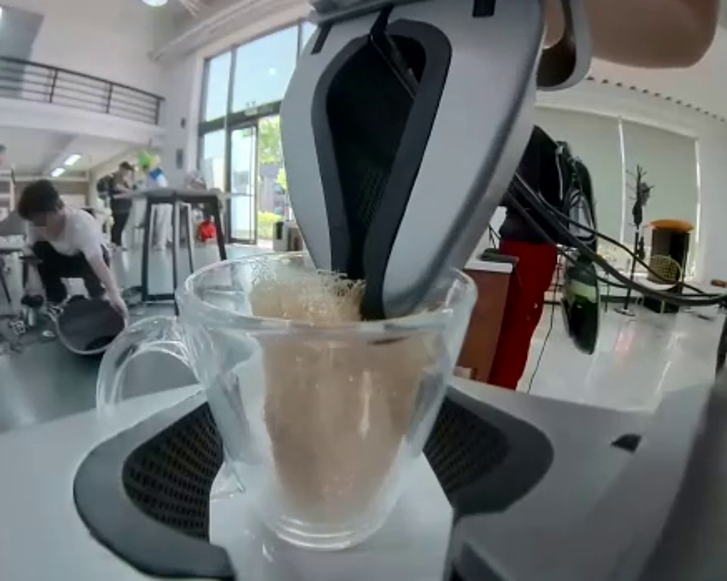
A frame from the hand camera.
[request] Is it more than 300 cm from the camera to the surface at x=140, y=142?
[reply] yes
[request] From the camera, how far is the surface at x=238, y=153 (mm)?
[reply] 4021 mm
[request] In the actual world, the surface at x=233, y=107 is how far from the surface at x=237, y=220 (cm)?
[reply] 237.4 cm
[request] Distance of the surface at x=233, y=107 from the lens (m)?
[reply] 3.766 m
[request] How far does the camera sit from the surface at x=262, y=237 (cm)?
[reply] 435.5 cm
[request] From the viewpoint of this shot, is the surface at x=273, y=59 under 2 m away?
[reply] no
